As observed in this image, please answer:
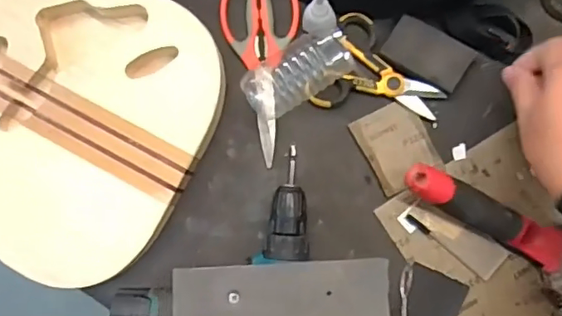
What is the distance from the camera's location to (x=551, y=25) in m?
0.590

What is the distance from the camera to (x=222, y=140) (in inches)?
23.27

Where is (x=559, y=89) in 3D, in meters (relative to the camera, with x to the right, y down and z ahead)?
(0.220, -0.054, 0.446)

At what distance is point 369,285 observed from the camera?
295 mm

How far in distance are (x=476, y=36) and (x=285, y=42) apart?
0.634 ft

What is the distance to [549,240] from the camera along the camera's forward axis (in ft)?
1.772

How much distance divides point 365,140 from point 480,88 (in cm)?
12.7

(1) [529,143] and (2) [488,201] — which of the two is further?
(2) [488,201]

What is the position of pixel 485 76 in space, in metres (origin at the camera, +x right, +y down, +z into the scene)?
(0.209, -0.083, 0.577)

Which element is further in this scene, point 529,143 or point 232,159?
point 232,159

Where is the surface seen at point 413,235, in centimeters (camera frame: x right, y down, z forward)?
(13.6, 8.0, 57.1)

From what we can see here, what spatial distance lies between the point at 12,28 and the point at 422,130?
443 millimetres

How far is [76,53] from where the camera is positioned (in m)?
0.594

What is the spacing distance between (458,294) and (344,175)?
16.5cm

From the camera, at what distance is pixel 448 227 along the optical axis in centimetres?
56.8

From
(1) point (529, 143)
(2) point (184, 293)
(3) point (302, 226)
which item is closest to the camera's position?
(2) point (184, 293)

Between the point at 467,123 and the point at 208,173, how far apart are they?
27.5cm

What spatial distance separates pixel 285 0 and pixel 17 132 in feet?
1.036

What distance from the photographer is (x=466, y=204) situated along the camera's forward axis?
54.4cm

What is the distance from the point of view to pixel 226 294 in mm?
286

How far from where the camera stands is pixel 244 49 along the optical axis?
1.956 feet

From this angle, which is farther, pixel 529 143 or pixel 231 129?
pixel 231 129

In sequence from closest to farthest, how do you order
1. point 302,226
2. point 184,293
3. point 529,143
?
point 184,293 < point 529,143 < point 302,226
